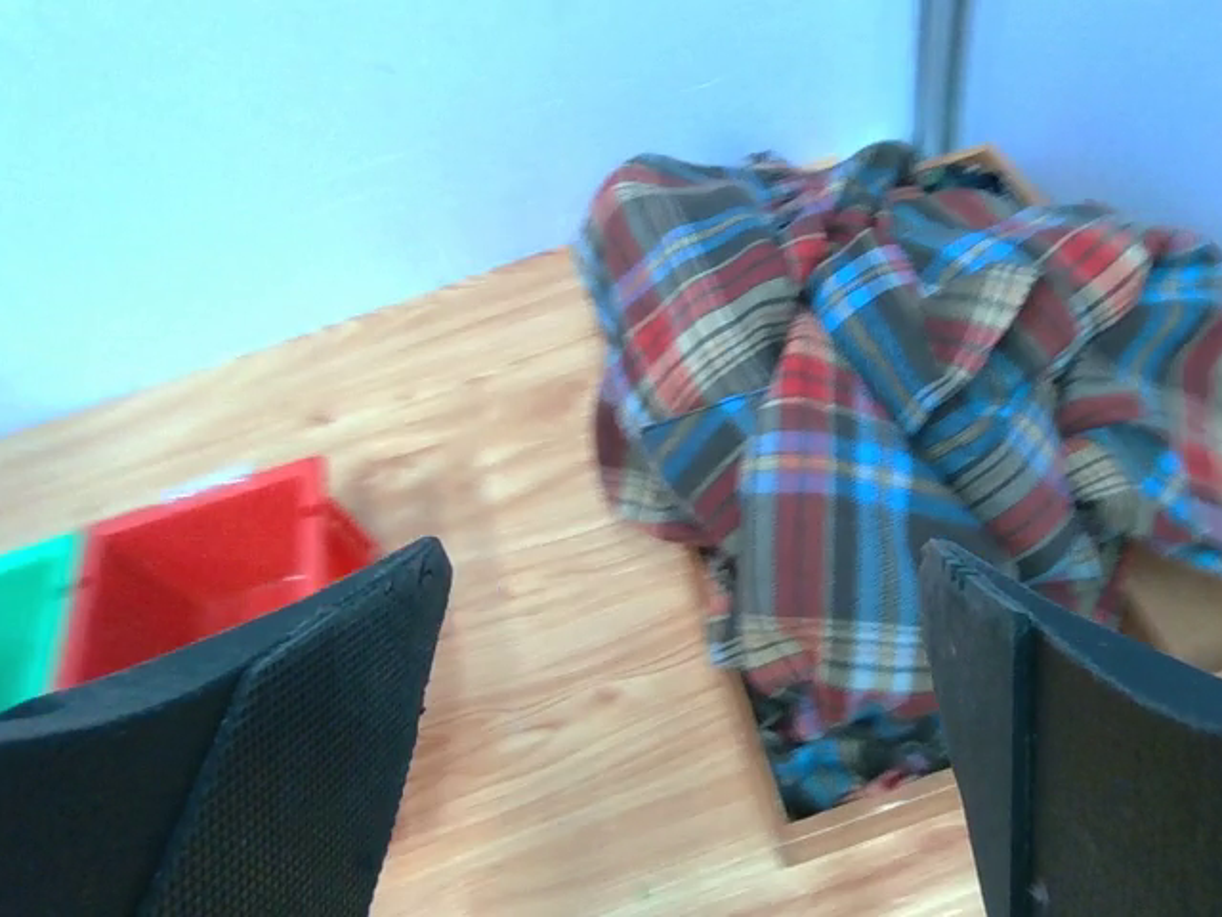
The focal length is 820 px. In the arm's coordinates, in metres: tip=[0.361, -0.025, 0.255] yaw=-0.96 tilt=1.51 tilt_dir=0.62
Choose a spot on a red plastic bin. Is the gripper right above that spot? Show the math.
Red plastic bin: at (199, 562)
Spot straight below the gripper: (782, 822)
Error right in the image ≈ -0.297 m
Error up in the image ≈ 0.134 m
Image right, in the arm's axes = (cos(yaw), sin(yaw)) = (cos(-0.96), sin(-0.96)) = (0.574, -0.819)
Image up, in the arm's axes = (-sin(yaw), cos(yaw)) = (0.819, 0.574)
Move = error right · image right + error up · image up = -0.297 · (0.574, -0.819) + 0.134 · (0.819, 0.574) = (-0.061, 0.320) m
Target = tip + move = (0.361, -0.025) + (-0.061, 0.320) = (0.300, 0.295) m
Length of the move = √((-0.061)² + 0.320²) = 0.326 m
Lined up (within 0.02 m)? 0.326 ≥ 0.02, so no
